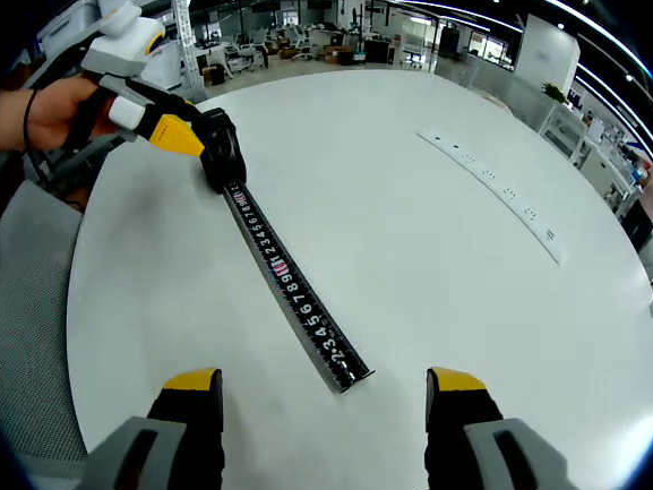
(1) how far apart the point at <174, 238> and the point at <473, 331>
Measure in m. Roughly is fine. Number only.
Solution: 0.30
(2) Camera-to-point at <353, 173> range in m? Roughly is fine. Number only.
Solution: 0.27
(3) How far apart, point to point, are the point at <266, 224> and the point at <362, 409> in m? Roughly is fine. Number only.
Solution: 0.17
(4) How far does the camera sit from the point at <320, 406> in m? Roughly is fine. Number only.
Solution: 0.13
